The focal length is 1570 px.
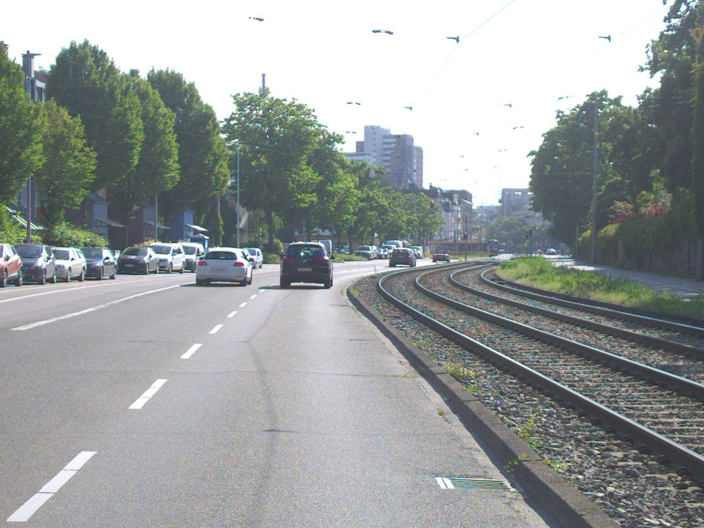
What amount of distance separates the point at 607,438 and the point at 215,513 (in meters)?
5.15

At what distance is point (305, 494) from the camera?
974 cm

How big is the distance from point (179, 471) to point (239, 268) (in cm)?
4403

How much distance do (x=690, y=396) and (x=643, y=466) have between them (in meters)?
5.66

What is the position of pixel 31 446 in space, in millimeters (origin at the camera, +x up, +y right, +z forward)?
(-1386, -2455, 11934)

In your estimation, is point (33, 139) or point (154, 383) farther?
point (33, 139)

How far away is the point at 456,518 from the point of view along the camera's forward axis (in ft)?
29.5

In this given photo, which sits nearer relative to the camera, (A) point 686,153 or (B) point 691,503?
(B) point 691,503

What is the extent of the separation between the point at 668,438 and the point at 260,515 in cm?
566

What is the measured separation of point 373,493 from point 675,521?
1.90m

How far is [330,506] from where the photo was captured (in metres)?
9.28

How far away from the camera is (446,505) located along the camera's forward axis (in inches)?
371

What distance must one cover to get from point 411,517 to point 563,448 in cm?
322

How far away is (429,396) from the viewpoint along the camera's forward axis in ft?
53.4

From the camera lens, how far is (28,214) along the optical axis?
249ft

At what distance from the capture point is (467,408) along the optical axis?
49.1 feet

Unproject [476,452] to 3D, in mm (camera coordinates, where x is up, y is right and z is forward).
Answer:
(-1422, 942, 11907)

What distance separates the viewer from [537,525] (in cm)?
896

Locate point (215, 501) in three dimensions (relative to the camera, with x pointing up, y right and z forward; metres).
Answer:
(-1.41, -0.82, 9.35)

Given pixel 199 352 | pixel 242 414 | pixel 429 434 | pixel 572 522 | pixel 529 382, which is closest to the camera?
pixel 572 522

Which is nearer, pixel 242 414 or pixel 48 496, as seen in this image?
pixel 48 496

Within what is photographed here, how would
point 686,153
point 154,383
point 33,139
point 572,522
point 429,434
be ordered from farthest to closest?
1. point 686,153
2. point 33,139
3. point 154,383
4. point 429,434
5. point 572,522

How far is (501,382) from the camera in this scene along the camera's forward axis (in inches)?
715
